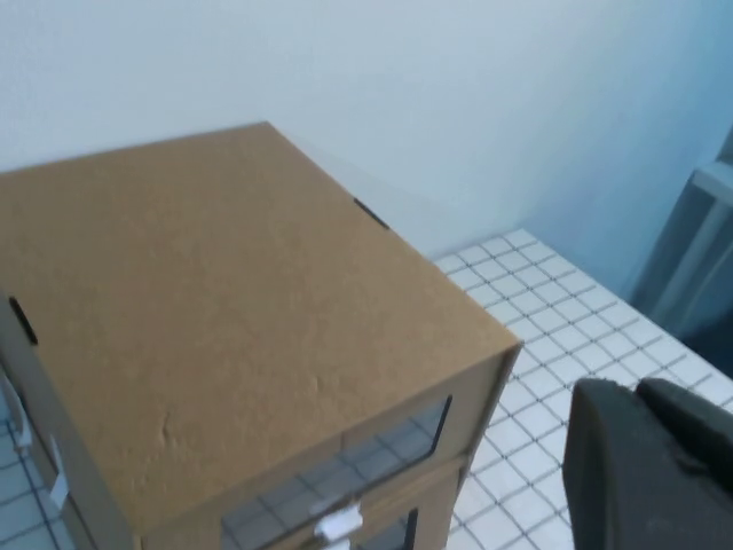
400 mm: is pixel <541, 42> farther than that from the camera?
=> Yep
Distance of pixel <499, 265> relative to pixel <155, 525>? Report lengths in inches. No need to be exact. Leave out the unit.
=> 29
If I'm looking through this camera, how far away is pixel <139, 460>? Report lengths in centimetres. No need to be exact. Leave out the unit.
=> 39
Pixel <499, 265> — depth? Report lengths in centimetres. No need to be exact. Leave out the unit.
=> 102
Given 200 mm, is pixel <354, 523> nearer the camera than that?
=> Nope
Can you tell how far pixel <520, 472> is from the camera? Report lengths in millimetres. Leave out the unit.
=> 747
